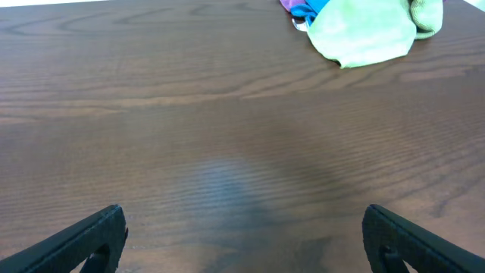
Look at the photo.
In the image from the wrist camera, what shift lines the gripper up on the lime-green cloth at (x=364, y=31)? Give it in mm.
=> Right by 194 mm, up by 61 mm
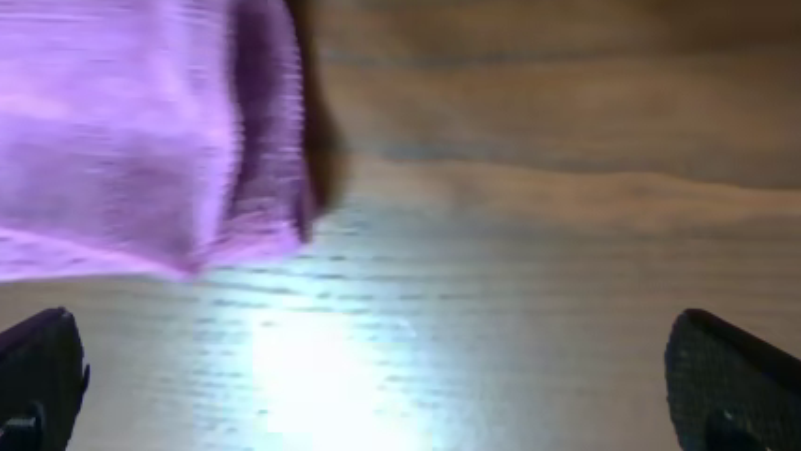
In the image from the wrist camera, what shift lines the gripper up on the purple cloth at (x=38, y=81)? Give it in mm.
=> Left by 89 mm, up by 18 mm
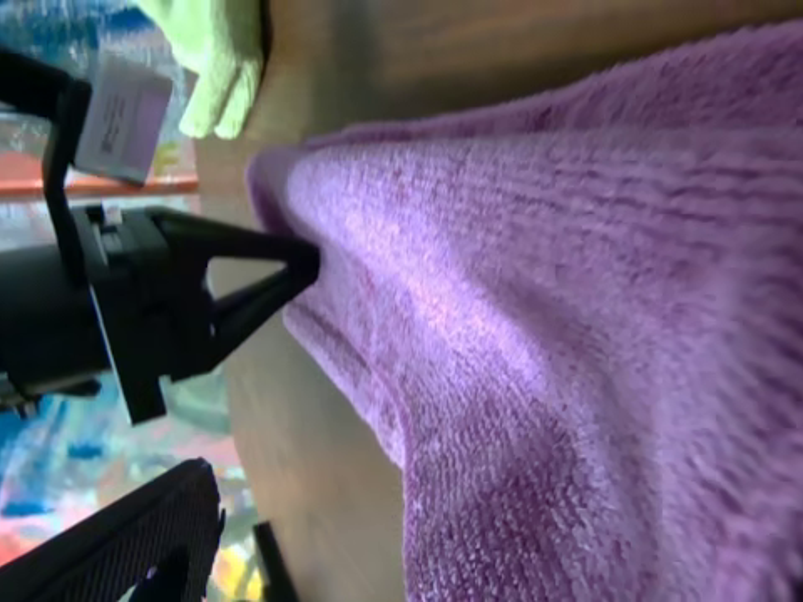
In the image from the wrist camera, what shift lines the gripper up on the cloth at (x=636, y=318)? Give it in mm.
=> Right by 33 mm, up by 30 mm
